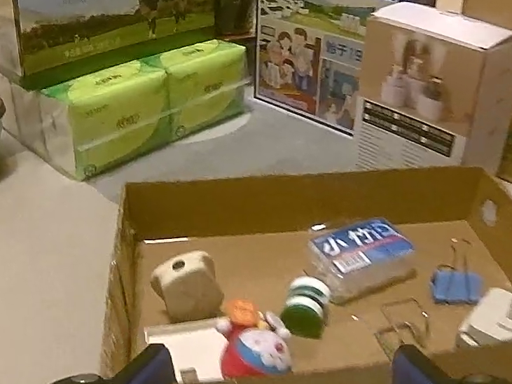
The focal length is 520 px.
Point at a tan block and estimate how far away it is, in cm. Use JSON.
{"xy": [185, 281], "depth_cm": 35.2}
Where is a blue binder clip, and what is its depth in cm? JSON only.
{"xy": [453, 286], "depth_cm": 40.6}
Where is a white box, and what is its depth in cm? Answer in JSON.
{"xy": [438, 83], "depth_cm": 45.4}
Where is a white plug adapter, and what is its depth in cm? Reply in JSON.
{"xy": [505, 320], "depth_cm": 35.1}
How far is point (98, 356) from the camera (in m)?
0.34
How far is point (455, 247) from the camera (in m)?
0.47
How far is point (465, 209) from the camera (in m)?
0.49
